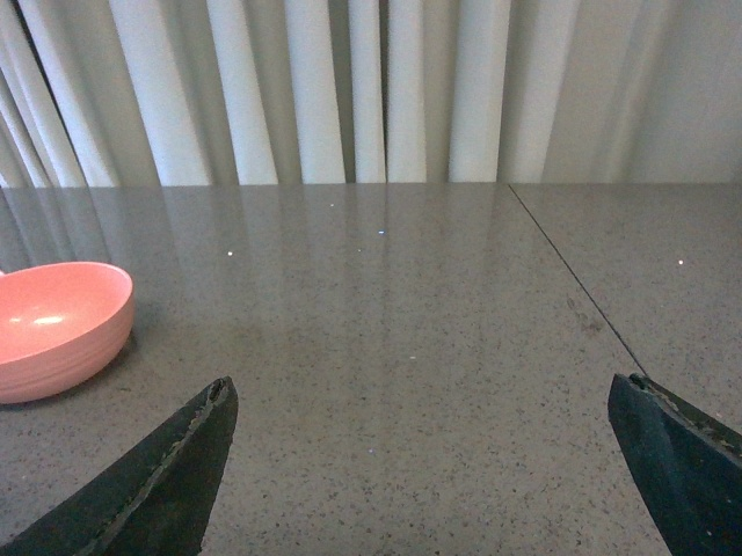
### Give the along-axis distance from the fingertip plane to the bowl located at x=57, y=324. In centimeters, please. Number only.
23.6

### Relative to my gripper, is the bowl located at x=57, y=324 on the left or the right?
left

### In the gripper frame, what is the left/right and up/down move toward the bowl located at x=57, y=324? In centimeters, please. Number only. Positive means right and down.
[-27.1, 15.1]

